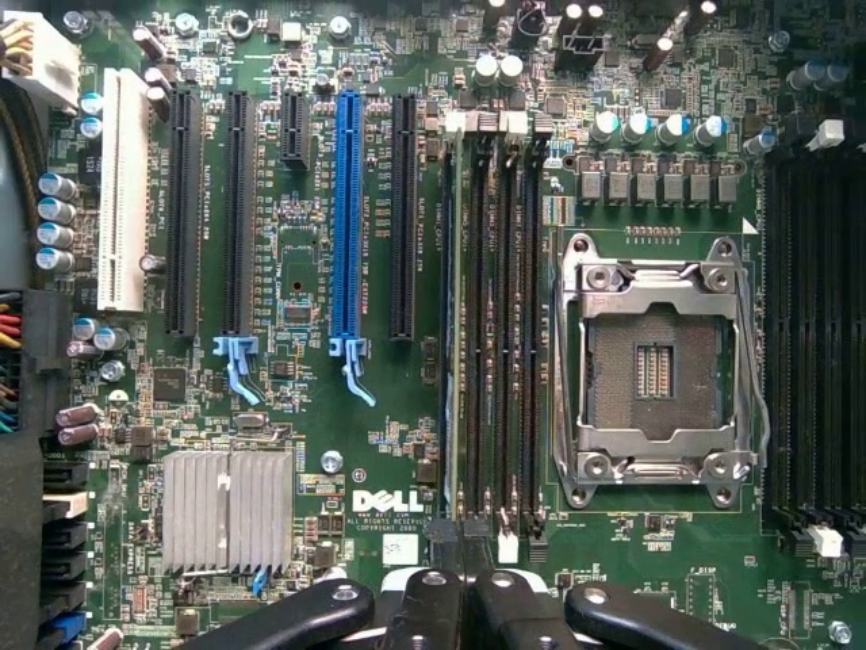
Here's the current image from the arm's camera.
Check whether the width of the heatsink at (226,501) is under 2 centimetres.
no
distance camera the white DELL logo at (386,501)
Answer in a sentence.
From where the picture was taken, the white DELL logo at (386,501) is about 20.2 centimetres away.
